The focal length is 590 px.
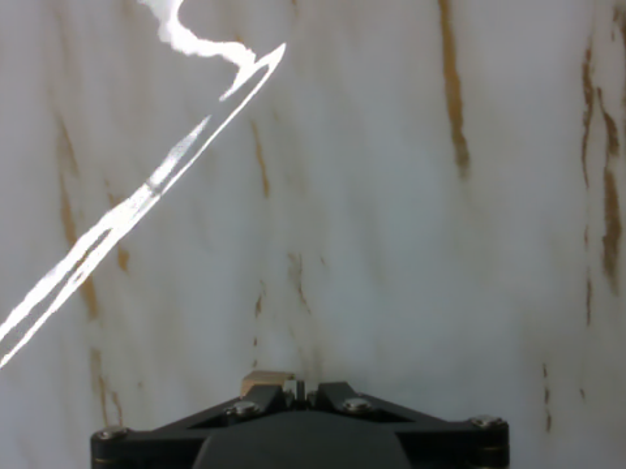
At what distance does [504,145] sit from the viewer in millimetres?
259

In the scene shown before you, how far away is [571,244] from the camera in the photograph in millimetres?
251

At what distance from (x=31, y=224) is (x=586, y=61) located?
0.922ft

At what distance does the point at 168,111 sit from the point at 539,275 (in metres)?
0.192

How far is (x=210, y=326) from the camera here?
0.942ft

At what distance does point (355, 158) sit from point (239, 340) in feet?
0.339

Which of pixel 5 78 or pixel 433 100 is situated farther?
pixel 5 78

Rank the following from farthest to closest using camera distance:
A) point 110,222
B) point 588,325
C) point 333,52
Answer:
point 110,222
point 333,52
point 588,325

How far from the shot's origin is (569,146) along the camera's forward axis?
0.253m

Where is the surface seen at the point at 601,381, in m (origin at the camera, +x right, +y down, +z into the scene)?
(0.120, 0.061, 0.246)

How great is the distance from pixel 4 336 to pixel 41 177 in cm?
8.7

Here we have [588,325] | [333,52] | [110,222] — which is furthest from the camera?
[110,222]

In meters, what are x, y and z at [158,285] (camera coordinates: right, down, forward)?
(-0.077, 0.026, 0.295)

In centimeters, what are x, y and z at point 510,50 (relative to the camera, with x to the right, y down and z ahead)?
(8.7, -8.1, 26.0)

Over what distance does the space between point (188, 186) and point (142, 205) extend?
0.086ft

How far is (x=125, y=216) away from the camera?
0.985 feet

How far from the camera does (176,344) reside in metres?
0.291

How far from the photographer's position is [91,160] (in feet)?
1.004

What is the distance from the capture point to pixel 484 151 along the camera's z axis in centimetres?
26.1

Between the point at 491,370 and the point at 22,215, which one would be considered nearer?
the point at 491,370

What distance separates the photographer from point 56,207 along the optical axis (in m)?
0.310

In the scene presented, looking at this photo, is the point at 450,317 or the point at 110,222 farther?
the point at 110,222

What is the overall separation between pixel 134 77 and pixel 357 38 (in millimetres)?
116
